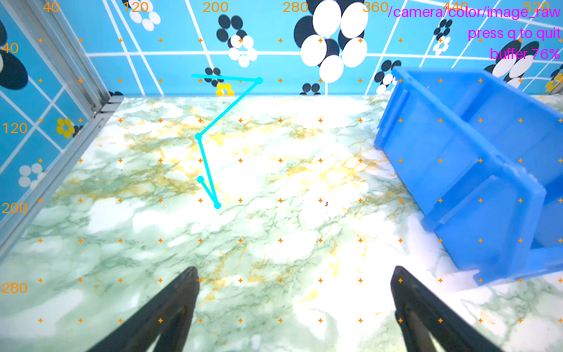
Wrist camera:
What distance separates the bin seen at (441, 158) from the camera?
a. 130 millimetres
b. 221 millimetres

b

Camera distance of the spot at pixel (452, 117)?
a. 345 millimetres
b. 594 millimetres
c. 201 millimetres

c

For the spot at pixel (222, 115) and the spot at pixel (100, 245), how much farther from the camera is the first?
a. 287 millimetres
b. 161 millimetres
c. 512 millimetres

b

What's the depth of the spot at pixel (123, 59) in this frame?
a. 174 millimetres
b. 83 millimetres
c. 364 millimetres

c

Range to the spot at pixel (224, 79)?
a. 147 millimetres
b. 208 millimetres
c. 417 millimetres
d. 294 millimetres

c

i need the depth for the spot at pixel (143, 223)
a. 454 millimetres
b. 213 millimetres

b

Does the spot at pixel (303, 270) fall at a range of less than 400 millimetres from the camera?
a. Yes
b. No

a

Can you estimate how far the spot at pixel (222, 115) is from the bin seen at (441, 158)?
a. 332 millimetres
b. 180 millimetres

a

